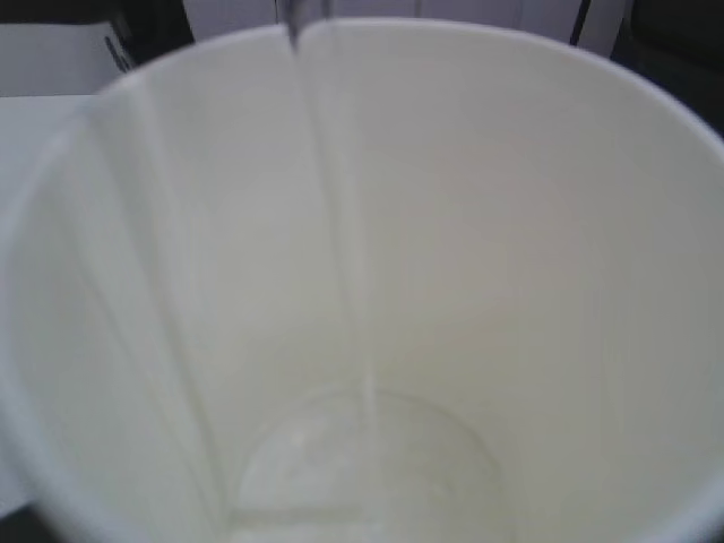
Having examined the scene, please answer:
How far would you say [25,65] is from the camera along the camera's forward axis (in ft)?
1.80

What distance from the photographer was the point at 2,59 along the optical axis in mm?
542
